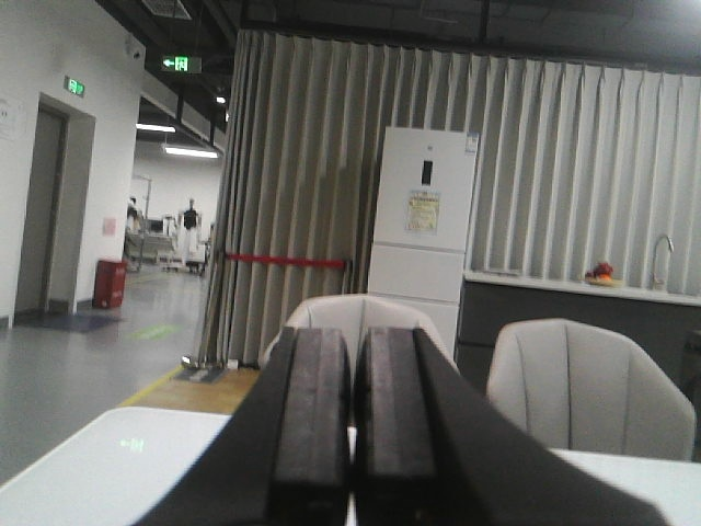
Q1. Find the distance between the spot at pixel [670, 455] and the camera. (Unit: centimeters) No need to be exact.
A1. Around 120cm.

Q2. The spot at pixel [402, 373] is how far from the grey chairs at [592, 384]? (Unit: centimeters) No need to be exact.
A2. Best guess: 139cm.

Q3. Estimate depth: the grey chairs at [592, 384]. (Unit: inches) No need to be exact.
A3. 52in.

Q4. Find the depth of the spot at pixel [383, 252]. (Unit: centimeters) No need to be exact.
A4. 308cm or so.

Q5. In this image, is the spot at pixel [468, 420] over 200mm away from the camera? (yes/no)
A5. No

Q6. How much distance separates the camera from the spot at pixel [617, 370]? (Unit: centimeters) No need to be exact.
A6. The camera is 131cm from the spot at pixel [617, 370].

